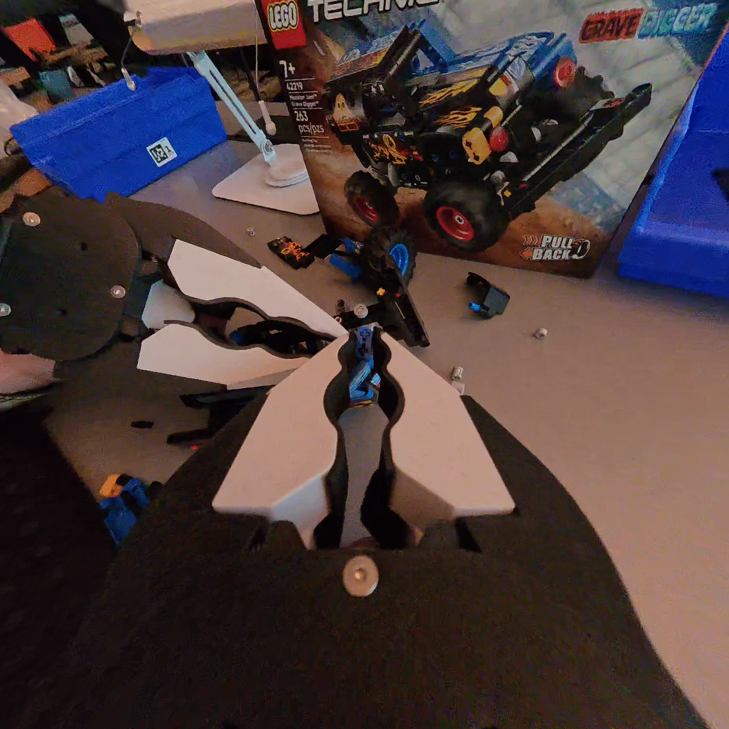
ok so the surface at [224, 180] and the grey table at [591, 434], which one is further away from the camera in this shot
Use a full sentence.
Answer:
Comparing how far the surface at [224, 180] and the grey table at [591, 434] are from the camera, the farther is the surface at [224, 180].
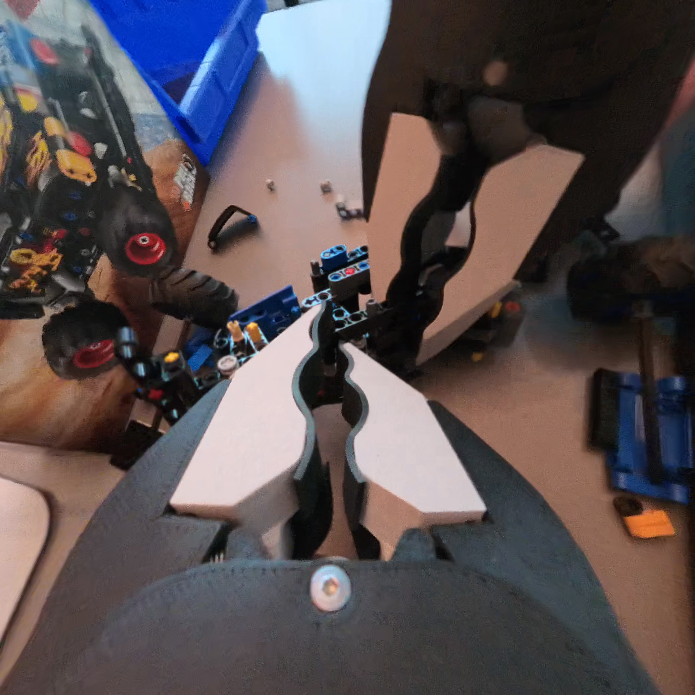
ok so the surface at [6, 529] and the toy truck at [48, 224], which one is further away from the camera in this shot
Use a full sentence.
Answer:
Comparing how far the surface at [6, 529] and the toy truck at [48, 224] are from the camera, the farther is the surface at [6, 529].
